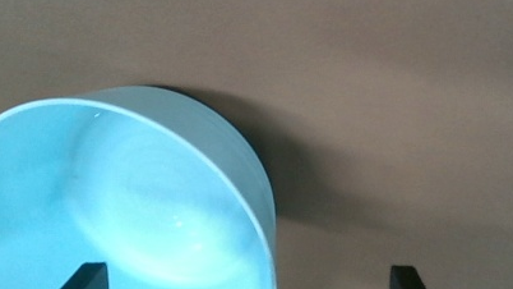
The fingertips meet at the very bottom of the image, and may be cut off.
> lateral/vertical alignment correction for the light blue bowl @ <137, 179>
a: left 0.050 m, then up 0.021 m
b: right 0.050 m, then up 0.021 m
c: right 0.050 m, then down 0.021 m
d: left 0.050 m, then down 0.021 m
a
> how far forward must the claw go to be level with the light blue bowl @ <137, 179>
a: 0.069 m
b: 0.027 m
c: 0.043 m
c
